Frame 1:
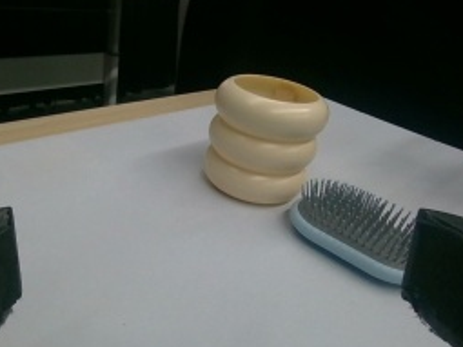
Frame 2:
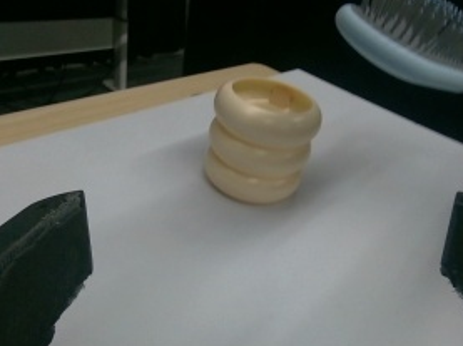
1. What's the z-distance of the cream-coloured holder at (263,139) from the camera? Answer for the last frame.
around 0.313 m
